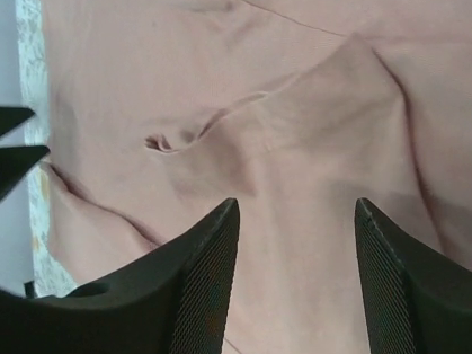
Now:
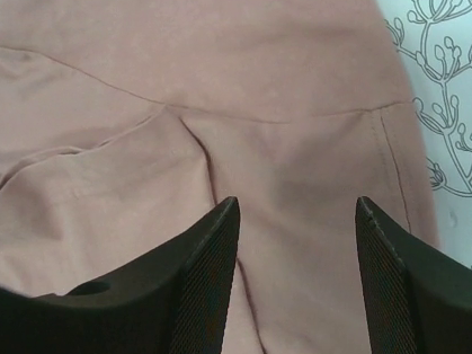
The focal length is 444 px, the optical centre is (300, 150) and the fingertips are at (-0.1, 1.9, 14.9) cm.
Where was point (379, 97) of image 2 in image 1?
out of view
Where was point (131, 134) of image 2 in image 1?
[316, 70]
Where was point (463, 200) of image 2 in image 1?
out of view
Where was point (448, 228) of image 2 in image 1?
out of view
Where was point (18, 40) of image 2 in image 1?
out of view
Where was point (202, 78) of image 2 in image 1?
out of view
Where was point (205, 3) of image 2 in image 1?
out of view
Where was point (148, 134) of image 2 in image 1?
[334, 70]
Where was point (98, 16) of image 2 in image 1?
out of view
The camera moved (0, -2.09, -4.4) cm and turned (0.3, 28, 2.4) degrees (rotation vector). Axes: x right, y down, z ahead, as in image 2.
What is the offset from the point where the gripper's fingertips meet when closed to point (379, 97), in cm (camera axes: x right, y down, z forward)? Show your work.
In image 1: out of view, so can't triangulate
Estimated depth ≈ 17.5 cm
Right of the camera = (x − centre x) × depth ÷ focal length = (379 − 300) × 17.5 ÷ 444 = 3.1 cm
Down from the camera = (y − centre y) × depth ÷ focal length = (97 − 150) × 17.5 ÷ 444 = -2.1 cm
From the fingertips = (right, down, depth) − fingertips = (3.1, -2.1, 17.5) − (-0.1, 1.9, 14.9) = (3.2, -4.0, 2.6) cm
Would closing now pinch that exact spot? no
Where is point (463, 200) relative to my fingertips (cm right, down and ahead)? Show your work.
In image 1: out of view, so can't triangulate
Estimated depth ≈ 17.0 cm
Right of the camera = (x − centre x) × depth ÷ focal length = (463 − 300) × 17.0 ÷ 444 = 6.2 cm
Down from the camera = (y − centre y) × depth ÷ focal length = (200 − 150) × 17.0 ÷ 444 = 1.9 cm
From the fingertips = (right, down, depth) − fingertips = (6.2, 1.9, 17.0) − (-0.1, 1.9, 14.9) = (6.3, 0.0, 2.1) cm
Would closing now pinch that exact spot? no
